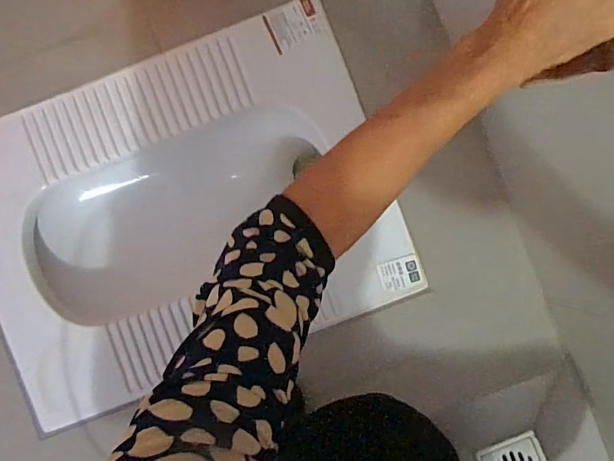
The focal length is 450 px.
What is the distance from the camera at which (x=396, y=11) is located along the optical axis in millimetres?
651

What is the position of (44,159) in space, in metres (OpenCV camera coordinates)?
(-0.377, -0.101, 0.629)

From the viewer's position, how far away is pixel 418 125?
29.0 cm

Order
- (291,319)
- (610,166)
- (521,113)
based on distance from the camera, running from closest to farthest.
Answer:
1. (291,319)
2. (610,166)
3. (521,113)

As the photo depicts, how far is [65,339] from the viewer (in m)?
0.629

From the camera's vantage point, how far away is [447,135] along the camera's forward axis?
11.69 inches

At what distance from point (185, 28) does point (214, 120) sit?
146 millimetres

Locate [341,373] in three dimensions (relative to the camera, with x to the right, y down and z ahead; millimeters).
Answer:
(47, 198, 624)

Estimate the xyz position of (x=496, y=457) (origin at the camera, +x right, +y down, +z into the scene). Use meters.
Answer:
(0.277, 0.333, 0.675)

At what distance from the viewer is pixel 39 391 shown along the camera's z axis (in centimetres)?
62.2

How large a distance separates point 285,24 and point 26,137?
40.1 centimetres

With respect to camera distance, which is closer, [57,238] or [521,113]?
[521,113]

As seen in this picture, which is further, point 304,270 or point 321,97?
point 321,97

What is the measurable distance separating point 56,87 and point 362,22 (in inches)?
18.84

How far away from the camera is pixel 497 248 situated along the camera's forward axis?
0.651 metres

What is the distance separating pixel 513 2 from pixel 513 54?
3.0 centimetres

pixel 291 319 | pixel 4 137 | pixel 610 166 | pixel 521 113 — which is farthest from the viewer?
pixel 4 137

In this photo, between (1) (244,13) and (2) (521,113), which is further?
(1) (244,13)

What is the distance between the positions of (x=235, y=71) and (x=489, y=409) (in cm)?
61.4

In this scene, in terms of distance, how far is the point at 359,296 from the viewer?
0.641 meters

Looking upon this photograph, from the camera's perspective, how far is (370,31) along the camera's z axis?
65.0 centimetres

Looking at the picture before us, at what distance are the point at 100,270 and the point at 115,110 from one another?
10.46 inches

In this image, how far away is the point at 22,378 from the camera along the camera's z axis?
62.4cm
